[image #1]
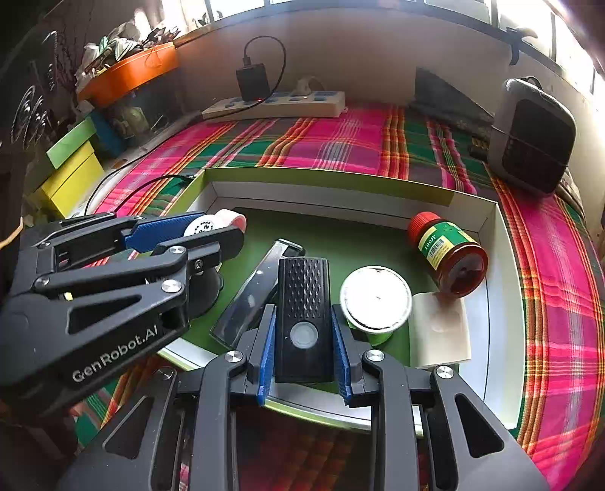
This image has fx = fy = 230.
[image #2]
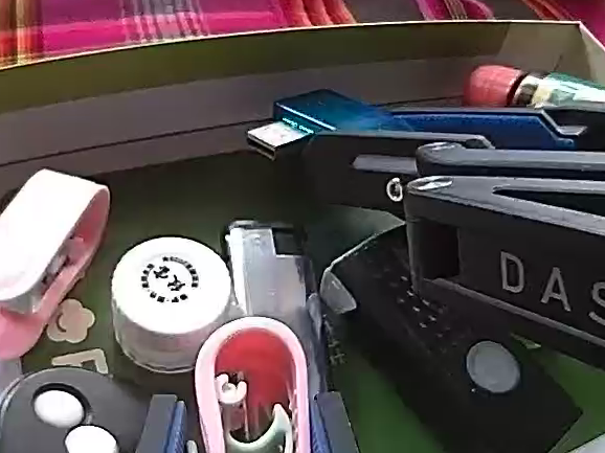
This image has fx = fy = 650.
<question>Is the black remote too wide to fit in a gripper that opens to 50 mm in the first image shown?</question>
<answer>no</answer>
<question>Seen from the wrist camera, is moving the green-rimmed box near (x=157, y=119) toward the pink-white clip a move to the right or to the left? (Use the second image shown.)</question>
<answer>left</answer>
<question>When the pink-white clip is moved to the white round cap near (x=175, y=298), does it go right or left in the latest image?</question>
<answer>right</answer>
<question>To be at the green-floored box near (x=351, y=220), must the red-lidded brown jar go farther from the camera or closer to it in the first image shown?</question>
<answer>farther</answer>
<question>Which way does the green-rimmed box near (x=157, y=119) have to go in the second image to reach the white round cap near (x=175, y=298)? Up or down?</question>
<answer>down</answer>
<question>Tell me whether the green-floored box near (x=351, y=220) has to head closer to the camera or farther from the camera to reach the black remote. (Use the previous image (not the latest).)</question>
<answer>closer</answer>
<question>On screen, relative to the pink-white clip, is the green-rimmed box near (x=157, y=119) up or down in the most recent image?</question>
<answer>up</answer>
